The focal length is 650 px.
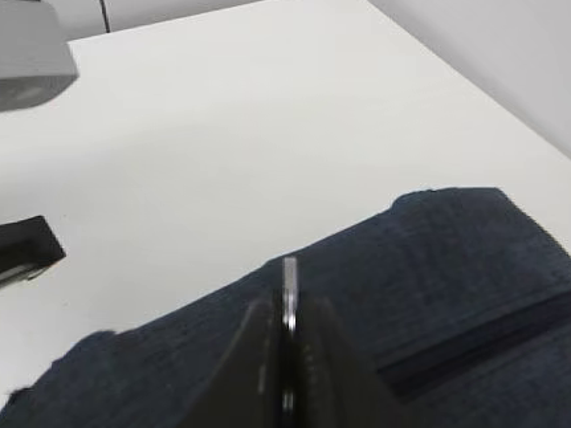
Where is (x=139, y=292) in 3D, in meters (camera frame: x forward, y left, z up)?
(0.458, 0.102, -0.055)

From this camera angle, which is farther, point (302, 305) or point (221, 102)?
point (221, 102)

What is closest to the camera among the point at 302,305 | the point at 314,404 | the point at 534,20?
the point at 314,404

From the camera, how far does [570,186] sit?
53.4cm

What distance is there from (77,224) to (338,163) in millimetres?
221

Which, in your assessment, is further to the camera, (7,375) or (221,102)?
(221,102)

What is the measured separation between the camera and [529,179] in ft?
1.778

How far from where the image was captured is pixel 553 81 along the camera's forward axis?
55.1 centimetres

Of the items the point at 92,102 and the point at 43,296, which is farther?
the point at 92,102

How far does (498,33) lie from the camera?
0.598 m

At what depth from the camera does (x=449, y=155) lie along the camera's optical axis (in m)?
0.569

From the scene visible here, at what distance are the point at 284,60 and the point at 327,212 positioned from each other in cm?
25.1

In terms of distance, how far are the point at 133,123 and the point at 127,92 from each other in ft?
0.195

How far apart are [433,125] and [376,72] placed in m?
0.108

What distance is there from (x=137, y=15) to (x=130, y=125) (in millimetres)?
208

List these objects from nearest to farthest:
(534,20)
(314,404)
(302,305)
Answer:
(314,404)
(302,305)
(534,20)

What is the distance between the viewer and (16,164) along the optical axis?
0.572 meters

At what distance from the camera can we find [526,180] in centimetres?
54.0

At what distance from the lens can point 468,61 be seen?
653 millimetres

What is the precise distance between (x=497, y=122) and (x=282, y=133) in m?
0.201

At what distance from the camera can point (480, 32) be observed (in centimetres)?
62.2

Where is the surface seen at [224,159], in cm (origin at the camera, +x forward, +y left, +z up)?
(57.2, 5.4, 4.8)

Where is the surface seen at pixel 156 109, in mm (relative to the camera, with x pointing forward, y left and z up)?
(634, 125, 102)
